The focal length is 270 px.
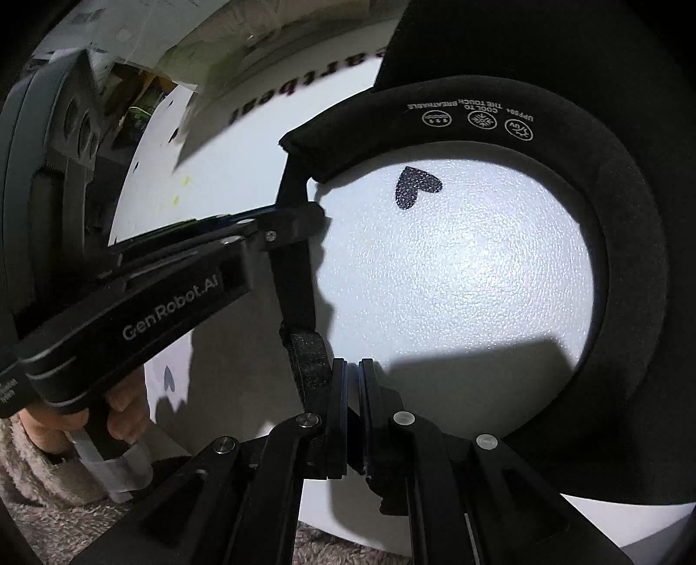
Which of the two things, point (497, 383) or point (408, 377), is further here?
point (408, 377)

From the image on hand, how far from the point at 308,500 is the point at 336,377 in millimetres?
119

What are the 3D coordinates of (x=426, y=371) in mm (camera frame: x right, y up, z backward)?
(37, -35, -124)

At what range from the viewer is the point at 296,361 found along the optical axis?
0.422ft

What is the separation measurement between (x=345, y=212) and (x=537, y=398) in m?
0.145

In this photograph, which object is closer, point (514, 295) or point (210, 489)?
point (210, 489)

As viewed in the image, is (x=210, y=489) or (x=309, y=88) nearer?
(x=210, y=489)

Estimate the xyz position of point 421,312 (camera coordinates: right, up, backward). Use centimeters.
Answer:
(3.4, -0.7, -12.9)

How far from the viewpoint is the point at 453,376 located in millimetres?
118

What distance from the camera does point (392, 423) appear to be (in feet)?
0.235

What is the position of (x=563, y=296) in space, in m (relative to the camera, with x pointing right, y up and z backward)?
(0.099, 0.001, -0.096)

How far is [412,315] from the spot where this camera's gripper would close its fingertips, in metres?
0.040

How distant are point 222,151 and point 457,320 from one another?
0.900ft

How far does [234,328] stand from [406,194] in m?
0.152

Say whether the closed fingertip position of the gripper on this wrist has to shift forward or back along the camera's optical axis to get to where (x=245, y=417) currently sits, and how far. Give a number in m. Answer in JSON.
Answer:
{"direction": "forward", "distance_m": 0.048}

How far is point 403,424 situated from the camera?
0.229 ft

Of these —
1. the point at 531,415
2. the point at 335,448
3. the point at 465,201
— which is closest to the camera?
the point at 335,448

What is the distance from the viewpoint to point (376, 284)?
141 millimetres

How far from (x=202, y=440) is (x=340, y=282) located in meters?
0.208

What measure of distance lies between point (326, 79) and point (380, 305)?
20.3 centimetres

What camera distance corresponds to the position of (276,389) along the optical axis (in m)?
0.165

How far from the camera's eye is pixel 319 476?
61 millimetres

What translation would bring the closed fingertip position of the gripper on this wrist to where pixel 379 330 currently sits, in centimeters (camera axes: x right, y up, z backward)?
(1.3, 2.0, -0.8)

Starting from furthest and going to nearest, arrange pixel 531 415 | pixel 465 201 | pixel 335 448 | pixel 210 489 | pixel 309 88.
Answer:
pixel 309 88, pixel 465 201, pixel 531 415, pixel 335 448, pixel 210 489

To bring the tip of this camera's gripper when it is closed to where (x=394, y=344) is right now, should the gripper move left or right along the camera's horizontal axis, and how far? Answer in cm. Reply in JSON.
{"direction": "right", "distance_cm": 2.1}

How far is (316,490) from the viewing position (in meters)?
0.144

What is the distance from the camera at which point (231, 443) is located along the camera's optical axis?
6.2 centimetres
